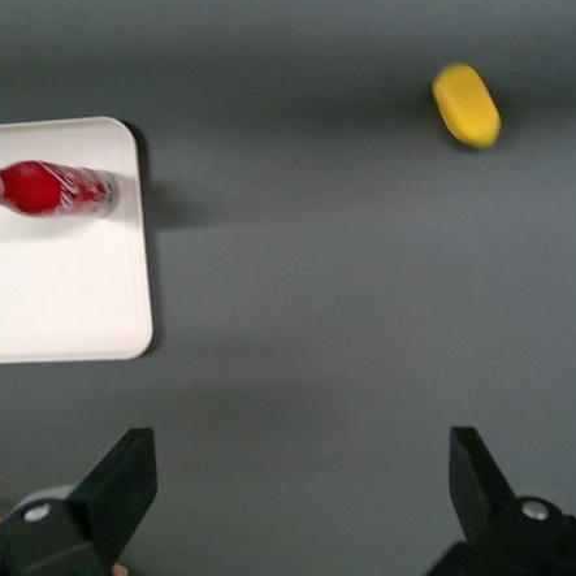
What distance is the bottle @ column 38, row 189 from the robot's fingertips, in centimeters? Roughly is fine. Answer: 39 cm
